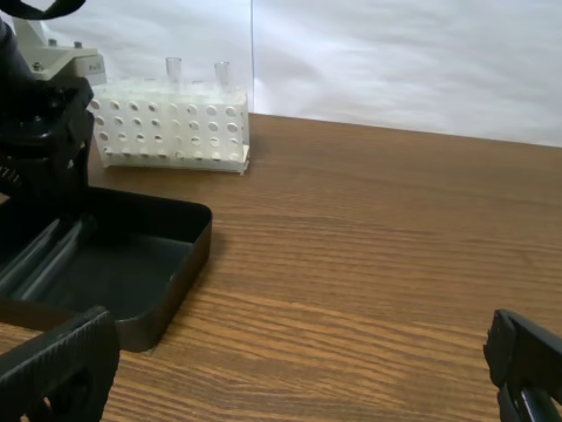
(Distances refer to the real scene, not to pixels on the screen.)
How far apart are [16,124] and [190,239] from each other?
160mm

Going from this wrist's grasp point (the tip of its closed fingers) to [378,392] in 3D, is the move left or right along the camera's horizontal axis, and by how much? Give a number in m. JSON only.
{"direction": "right", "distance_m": 0.058}

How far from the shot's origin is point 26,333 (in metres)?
0.284

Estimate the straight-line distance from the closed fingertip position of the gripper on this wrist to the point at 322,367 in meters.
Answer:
0.181

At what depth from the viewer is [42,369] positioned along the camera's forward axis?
0.075 meters

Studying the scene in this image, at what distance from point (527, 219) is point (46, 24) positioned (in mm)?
751

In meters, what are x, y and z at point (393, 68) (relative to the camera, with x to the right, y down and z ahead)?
(0.164, -0.206, 0.546)

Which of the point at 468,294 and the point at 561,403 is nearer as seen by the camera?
the point at 561,403

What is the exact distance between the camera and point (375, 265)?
1.122ft

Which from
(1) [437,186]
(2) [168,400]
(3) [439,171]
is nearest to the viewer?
(2) [168,400]

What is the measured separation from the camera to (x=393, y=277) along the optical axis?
33.0 centimetres

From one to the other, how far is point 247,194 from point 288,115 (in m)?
0.235

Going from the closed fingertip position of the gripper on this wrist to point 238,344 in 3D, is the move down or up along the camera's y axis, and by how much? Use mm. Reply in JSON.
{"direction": "down", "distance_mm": 66}

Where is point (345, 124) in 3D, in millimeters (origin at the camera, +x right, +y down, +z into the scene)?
(103, -136, 602)

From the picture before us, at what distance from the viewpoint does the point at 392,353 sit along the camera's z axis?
0.268 meters

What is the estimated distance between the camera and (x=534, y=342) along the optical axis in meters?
0.076

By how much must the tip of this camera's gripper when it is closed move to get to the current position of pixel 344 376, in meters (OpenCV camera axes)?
(0.037, 0.082, 0.157)

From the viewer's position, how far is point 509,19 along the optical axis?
478 millimetres

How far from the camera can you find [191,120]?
445 mm

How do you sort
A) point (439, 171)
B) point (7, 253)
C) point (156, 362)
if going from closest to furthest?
point (156, 362)
point (7, 253)
point (439, 171)

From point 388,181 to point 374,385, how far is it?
0.273m

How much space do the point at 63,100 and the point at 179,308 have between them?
171 mm

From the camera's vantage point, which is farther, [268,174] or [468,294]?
[268,174]

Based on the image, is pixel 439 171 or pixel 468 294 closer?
pixel 468 294

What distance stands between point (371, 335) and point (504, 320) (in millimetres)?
206

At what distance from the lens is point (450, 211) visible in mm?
412

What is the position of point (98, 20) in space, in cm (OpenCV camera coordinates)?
(-28.1, -29.5, 60.8)
